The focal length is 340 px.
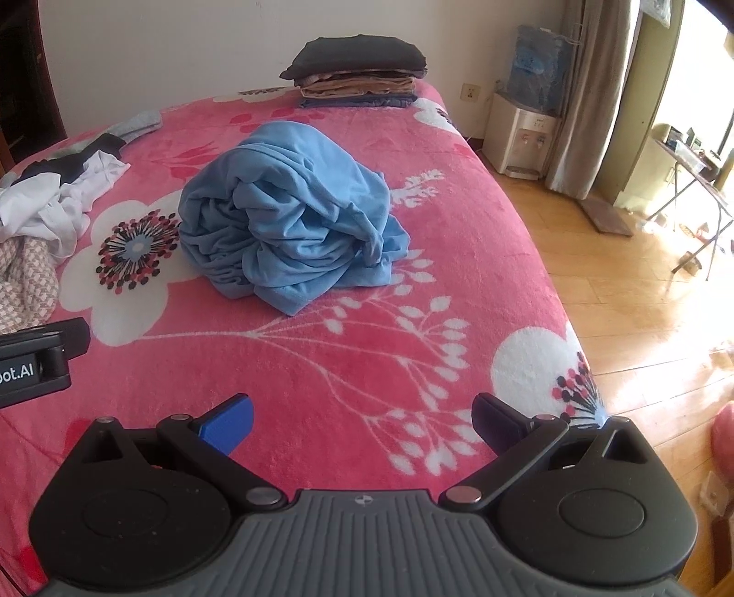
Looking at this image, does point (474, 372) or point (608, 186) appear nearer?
point (474, 372)

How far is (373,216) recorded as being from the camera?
29.4 cm

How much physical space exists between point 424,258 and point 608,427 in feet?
0.870

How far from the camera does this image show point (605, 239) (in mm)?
1197

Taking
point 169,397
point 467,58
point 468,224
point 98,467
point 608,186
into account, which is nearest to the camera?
point 98,467

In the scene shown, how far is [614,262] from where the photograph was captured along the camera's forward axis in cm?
111.0

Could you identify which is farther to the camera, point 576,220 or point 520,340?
point 576,220

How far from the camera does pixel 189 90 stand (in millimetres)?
1184

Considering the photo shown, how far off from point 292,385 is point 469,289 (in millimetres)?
178

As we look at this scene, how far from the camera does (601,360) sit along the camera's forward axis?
84.3 cm

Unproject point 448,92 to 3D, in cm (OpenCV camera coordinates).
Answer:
(39.1, -104.3, 132.3)

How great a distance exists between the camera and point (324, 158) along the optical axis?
0.901 feet

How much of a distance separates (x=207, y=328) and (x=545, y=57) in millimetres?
1537

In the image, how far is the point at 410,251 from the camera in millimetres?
329

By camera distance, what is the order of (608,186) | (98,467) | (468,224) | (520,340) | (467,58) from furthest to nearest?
1. (608,186)
2. (467,58)
3. (468,224)
4. (520,340)
5. (98,467)

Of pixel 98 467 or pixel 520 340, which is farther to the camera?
pixel 520 340

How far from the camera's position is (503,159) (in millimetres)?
1372

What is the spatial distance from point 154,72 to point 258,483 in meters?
1.817

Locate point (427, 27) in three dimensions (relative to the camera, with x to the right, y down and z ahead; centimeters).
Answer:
(26.6, -123.3, 105.7)

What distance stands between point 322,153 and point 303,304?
13.3 centimetres

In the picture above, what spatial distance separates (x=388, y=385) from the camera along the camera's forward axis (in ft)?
0.814

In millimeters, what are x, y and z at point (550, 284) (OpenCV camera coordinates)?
(200, -34, 329)

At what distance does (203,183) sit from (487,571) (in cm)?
34.1
